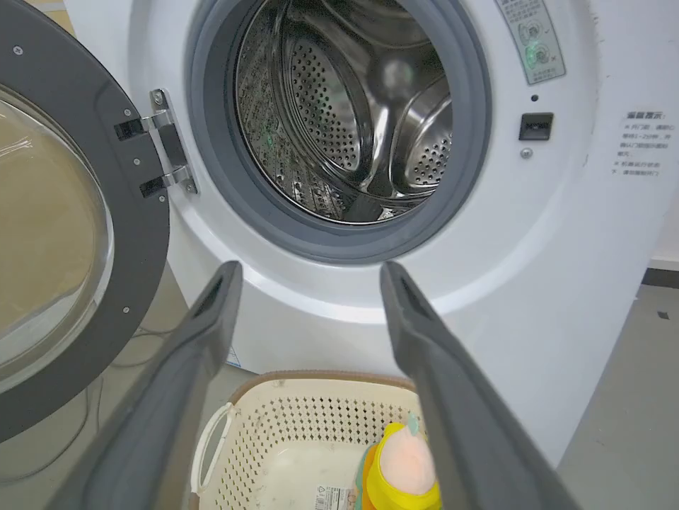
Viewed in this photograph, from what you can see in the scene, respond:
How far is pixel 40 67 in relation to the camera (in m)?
0.293

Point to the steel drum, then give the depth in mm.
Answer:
(349,106), 706 mm

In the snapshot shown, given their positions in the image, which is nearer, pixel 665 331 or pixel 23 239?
pixel 23 239

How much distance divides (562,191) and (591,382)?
21.9 cm

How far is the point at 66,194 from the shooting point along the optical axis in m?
0.342

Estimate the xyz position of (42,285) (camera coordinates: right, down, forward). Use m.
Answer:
(-0.330, 0.034, 0.347)

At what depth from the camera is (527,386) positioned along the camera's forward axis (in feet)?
1.366

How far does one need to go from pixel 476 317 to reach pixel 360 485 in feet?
0.926

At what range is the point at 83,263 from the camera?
0.376 metres

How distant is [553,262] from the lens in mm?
327

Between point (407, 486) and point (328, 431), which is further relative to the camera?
point (328, 431)

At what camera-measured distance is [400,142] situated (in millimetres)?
710

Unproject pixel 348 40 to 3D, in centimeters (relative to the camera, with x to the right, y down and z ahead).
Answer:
(1.6, -40.2, 64.4)

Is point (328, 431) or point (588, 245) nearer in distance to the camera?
point (588, 245)

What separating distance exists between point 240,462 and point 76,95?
1.638 ft

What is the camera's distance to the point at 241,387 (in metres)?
0.490

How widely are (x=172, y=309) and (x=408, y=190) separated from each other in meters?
0.697

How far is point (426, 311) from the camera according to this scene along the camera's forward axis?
0.091 meters
